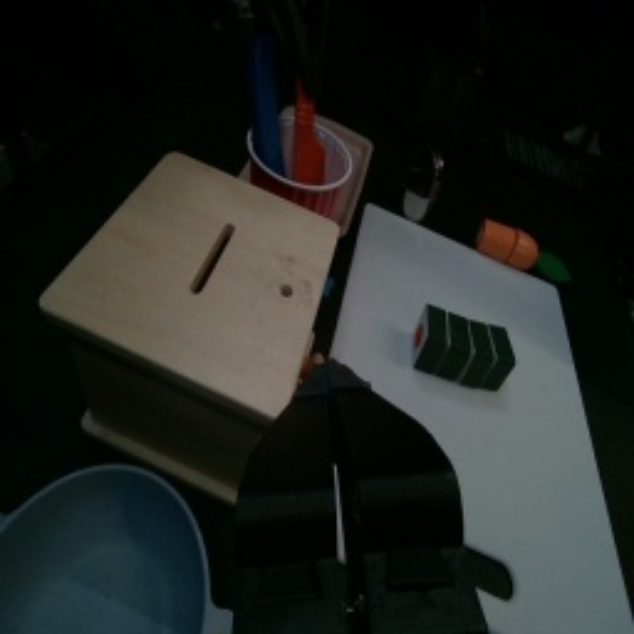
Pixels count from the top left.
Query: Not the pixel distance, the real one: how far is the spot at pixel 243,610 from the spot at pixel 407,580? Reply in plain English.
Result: I'd say 30 millimetres.
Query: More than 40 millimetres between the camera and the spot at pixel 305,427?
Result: yes
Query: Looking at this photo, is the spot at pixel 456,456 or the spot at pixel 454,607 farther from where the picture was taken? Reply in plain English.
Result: The more distant is the spot at pixel 456,456.
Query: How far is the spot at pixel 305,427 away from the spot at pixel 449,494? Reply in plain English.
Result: I'd say 39 millimetres.
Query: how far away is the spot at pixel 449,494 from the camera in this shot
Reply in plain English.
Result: Its depth is about 73 millimetres.
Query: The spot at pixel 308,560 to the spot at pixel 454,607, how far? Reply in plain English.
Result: Somewhere around 26 millimetres.
